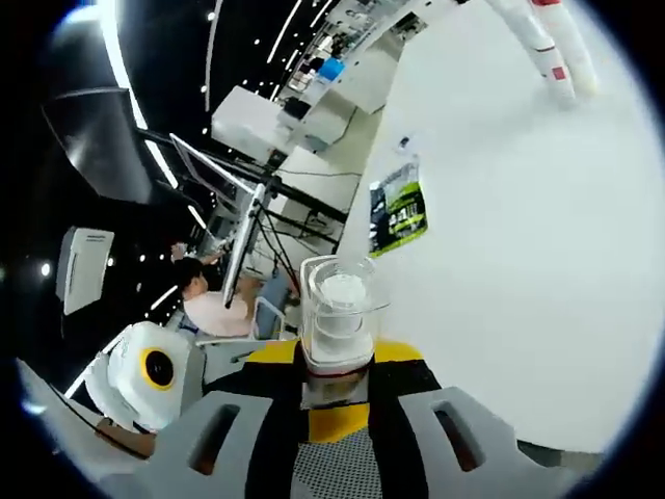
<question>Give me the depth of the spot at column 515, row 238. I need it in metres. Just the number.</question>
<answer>0.154</answer>
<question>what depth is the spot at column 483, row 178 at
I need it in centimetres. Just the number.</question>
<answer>20.6</answer>
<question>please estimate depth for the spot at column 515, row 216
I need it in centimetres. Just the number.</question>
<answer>15.9</answer>
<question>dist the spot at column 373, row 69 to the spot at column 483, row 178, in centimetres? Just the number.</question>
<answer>269.0</answer>
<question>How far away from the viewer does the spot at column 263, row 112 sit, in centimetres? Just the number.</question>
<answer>390.4</answer>
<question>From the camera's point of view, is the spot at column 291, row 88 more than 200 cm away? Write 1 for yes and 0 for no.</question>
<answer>1</answer>
